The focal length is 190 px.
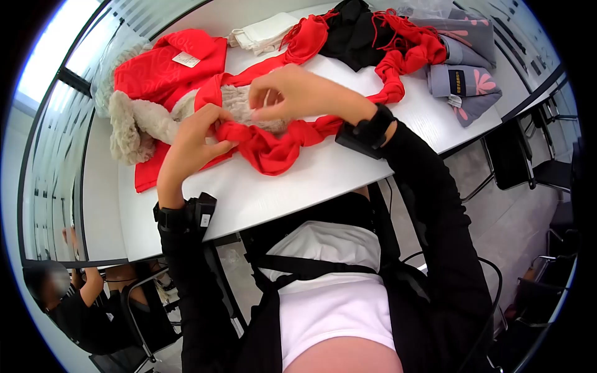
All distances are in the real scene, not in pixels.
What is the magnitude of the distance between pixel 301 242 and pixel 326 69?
1.104 ft

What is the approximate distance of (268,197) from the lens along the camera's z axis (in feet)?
0.966

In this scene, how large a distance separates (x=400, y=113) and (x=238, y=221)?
0.324 metres

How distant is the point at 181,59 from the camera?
292 millimetres

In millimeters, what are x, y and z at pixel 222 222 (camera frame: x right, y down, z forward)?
(-117, 63, 296)

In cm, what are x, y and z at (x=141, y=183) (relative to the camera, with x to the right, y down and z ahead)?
(-33.9, -0.2, 32.7)

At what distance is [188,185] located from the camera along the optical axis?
31.0 centimetres

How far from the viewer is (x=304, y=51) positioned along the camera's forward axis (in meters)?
0.301

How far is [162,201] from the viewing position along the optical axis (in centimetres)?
21.2

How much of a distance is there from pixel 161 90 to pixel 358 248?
52.7 centimetres

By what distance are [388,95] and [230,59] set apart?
357 mm

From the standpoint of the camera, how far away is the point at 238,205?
11.75 inches

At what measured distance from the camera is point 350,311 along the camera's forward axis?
0.182 metres

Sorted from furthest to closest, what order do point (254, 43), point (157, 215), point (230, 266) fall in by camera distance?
point (230, 266) → point (254, 43) → point (157, 215)

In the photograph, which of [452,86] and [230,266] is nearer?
[452,86]

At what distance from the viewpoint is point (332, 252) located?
0.328 m

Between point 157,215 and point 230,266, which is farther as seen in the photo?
point 230,266

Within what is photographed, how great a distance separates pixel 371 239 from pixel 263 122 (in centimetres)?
31.8

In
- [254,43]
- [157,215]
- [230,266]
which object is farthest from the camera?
[230,266]

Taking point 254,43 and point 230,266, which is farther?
point 230,266

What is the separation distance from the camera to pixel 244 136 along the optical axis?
26.8cm

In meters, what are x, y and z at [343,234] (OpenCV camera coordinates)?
(0.099, 0.100, 0.366)

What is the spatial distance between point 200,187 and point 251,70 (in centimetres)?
24.5
